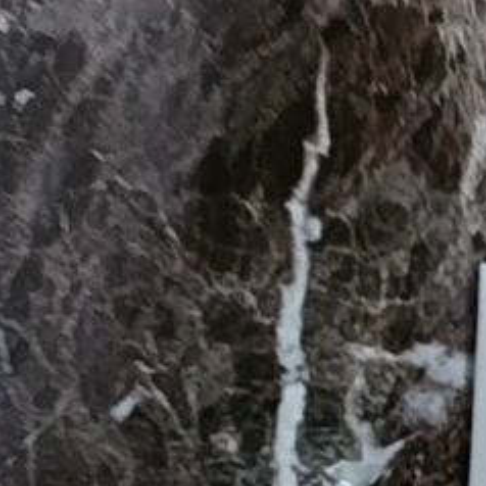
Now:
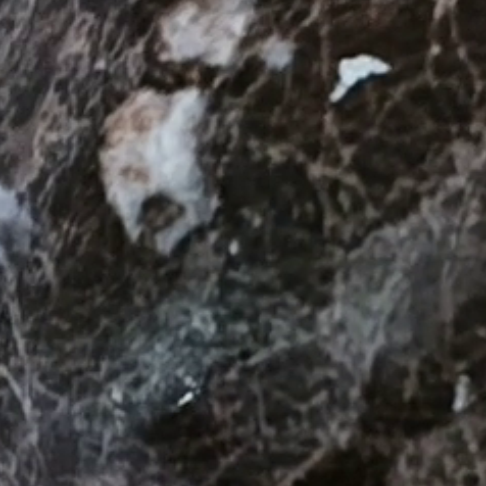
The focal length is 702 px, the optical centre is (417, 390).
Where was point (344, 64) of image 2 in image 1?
[18, 96]
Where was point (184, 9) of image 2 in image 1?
out of view
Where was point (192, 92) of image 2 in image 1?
out of view
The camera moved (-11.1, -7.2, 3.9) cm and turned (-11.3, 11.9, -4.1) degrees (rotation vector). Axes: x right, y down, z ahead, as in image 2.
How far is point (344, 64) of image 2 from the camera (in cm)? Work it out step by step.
Same point in image 1: (18, 96)
Lens distortion: too large to triangulate
Estimated depth ≈ 6.4 cm
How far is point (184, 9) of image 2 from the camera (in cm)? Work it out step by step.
Same point in image 1: out of view, so can't triangulate
Estimated depth ≈ 6.1 cm
